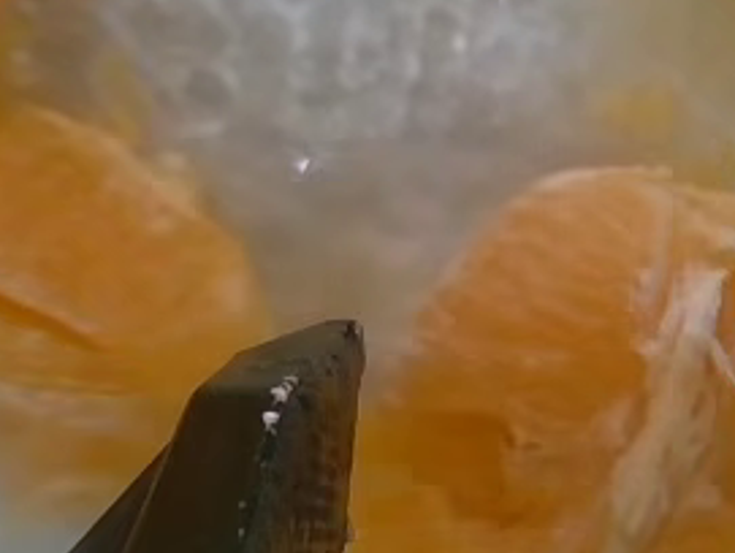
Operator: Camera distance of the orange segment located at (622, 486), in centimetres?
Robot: 10.4 cm
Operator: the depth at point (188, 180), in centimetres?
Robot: 10.9 cm
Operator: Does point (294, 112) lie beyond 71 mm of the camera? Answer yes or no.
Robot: yes
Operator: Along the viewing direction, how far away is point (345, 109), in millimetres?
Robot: 111 mm
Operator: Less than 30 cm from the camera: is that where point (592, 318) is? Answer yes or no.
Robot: yes
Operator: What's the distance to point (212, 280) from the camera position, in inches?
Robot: 3.9 in
